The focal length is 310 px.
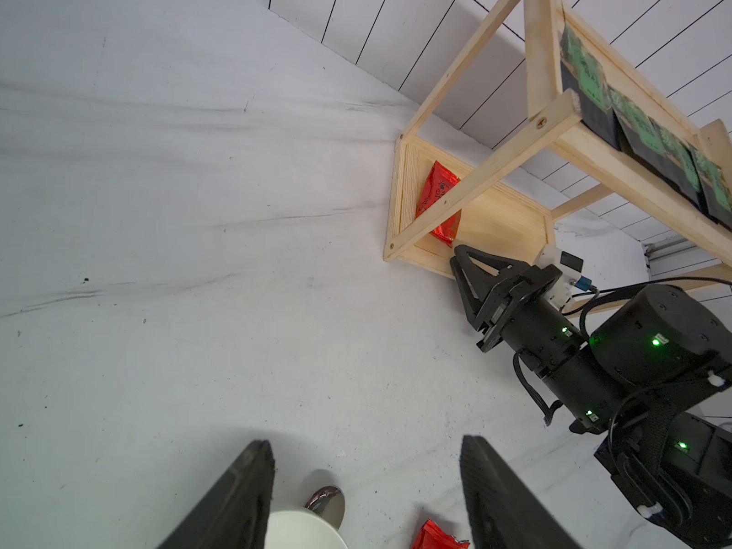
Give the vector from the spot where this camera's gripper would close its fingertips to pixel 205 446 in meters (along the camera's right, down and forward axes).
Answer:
(-0.123, 0.076, 0.142)

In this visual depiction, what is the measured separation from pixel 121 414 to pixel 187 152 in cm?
22.2

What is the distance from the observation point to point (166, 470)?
222mm

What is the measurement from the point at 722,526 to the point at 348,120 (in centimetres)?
46.8

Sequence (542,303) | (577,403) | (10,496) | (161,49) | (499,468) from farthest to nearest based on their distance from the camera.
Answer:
1. (161,49)
2. (542,303)
3. (577,403)
4. (10,496)
5. (499,468)

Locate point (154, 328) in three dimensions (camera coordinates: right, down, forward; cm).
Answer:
(-17.1, 4.1, 24.4)

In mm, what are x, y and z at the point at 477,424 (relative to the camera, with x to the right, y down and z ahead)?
(131, 166, 366)

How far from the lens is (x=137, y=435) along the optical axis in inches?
8.66

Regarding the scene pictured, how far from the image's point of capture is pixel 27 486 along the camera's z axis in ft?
0.618

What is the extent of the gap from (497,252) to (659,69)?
1.056 feet

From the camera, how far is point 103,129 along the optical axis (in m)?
0.268

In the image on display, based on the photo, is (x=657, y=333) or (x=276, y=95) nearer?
(x=657, y=333)

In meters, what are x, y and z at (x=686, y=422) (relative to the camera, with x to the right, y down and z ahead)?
(0.222, 0.096, 0.219)

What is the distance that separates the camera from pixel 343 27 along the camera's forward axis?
406 millimetres

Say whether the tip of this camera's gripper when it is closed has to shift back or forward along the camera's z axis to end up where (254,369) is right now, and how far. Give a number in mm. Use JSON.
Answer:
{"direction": "forward", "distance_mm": 175}

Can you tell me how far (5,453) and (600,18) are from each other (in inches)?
26.96

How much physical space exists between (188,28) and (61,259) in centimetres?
27.2

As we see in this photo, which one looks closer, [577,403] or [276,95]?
[577,403]

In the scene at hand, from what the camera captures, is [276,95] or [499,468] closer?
[499,468]

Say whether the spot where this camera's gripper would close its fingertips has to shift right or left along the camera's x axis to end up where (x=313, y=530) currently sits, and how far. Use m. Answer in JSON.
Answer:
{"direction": "left", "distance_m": 0.034}

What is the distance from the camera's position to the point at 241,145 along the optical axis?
328mm

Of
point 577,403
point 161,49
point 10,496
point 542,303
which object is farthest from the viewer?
point 161,49

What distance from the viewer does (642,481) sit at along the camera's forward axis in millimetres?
213

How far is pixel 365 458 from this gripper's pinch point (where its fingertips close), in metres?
0.228

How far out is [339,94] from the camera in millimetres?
419

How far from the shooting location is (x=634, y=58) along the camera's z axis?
43.1 cm

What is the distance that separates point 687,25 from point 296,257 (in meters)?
0.546
